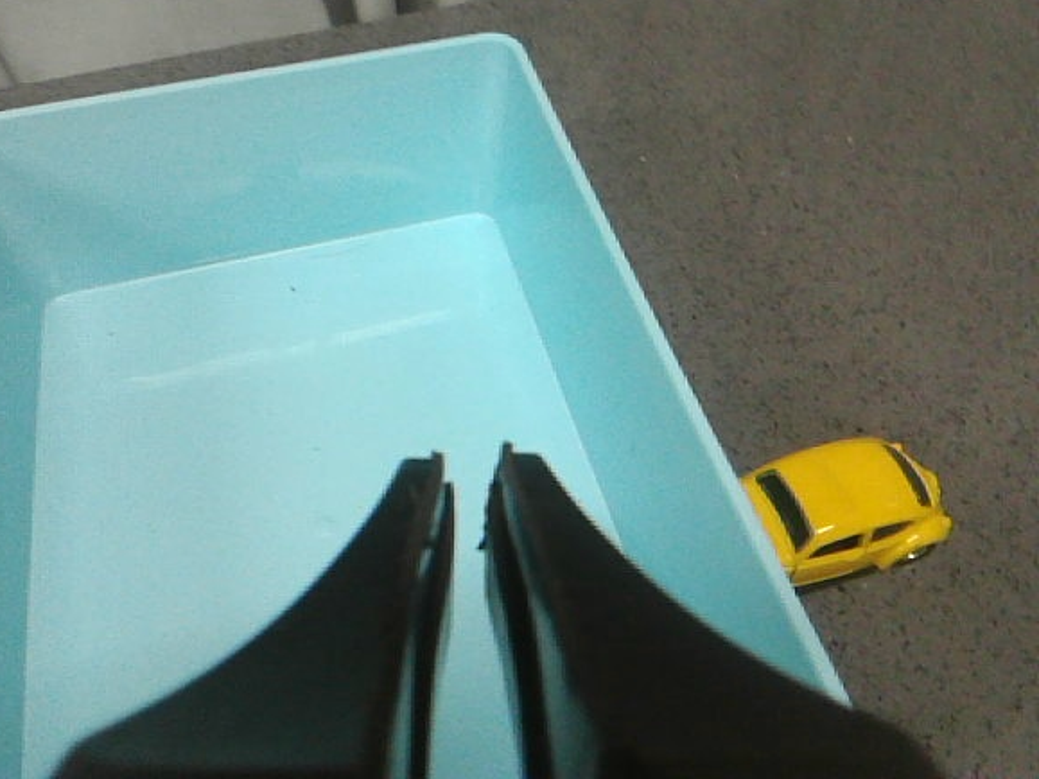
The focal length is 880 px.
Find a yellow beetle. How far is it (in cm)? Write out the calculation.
Pixel: (846, 508)
Endpoints: (827, 444), (869, 568)
Size in pixels = sqrt((869 - 827)^2 + (568 - 444)^2) = 131 px
Physical size: about 4.8 cm
Distance from the camera = focal length * physical size / size in pixels = 880 * 4.8 / 131 = 32.2 cm
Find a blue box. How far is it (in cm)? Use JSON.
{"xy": [191, 304], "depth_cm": 40.9}
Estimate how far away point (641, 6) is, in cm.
56.4
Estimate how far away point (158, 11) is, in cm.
49.9
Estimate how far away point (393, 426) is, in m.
0.367
